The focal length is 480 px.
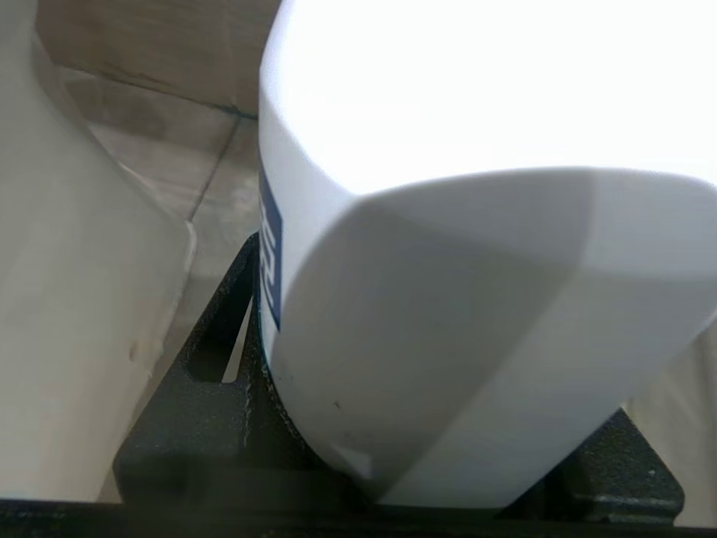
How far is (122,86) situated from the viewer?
1.587 ft

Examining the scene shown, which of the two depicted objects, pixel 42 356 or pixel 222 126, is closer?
pixel 42 356

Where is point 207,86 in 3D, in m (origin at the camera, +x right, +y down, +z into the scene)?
(-0.153, -0.185, 0.474)

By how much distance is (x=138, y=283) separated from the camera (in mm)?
327

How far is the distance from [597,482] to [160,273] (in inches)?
13.62

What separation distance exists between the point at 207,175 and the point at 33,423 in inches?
10.78

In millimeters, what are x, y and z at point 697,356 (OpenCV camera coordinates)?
(277, 72, 407)

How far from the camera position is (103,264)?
0.924 feet

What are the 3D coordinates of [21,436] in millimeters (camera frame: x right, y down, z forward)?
(-176, 87, 236)

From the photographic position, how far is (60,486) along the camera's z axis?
0.278m

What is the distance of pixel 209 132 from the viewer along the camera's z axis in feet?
1.567

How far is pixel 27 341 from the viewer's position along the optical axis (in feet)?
0.753

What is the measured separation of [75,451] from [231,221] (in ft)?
0.735

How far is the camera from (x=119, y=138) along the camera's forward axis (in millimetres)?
460

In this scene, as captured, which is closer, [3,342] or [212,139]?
[3,342]

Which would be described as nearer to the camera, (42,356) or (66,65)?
(42,356)

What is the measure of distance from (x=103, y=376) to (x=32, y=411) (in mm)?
60

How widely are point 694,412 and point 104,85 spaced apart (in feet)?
2.002

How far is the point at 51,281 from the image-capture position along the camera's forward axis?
240mm

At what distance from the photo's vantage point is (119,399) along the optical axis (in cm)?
32.9

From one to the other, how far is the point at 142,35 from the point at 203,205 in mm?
169
